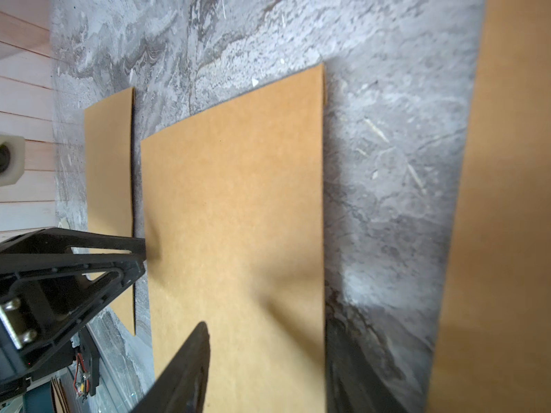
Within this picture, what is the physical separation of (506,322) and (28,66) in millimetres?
805

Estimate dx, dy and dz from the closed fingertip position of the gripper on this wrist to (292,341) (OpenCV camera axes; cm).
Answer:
(1.0, 0.6, 0.7)

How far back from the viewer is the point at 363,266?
88 mm

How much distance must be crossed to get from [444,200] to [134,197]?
0.812 feet

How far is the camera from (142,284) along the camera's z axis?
22.5cm

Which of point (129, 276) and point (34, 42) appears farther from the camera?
point (34, 42)

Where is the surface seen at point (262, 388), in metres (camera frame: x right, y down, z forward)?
(-0.007, 0.086, 0.117)

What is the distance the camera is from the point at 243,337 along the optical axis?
124mm

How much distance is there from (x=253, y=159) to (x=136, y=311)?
0.222 metres

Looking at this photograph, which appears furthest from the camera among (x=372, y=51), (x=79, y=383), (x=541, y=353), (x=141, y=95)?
(x=79, y=383)

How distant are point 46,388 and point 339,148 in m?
0.886

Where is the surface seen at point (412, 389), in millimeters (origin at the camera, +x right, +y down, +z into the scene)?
(46, 57, 80)

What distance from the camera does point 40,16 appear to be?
19.14 inches

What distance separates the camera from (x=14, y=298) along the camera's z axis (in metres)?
0.122

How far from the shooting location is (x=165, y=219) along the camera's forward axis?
0.176 m

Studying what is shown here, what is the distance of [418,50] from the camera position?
7.3 centimetres

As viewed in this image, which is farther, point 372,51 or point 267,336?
point 267,336

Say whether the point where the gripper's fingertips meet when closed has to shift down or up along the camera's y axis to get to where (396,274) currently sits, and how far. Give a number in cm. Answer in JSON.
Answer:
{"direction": "up", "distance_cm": 2.8}

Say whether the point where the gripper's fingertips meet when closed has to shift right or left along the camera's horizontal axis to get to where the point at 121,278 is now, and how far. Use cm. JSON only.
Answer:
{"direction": "left", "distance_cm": 10.4}

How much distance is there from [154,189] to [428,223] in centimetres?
18.4

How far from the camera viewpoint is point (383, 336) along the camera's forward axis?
8.5 centimetres

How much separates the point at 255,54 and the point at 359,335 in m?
0.128

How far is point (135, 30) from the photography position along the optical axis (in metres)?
0.205

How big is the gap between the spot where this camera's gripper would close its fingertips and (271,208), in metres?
0.050

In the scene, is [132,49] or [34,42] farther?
[34,42]

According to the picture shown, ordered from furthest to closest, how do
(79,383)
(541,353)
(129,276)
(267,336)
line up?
1. (79,383)
2. (129,276)
3. (267,336)
4. (541,353)

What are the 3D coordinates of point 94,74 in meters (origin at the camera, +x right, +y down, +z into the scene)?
(-0.235, -0.160, 0.290)
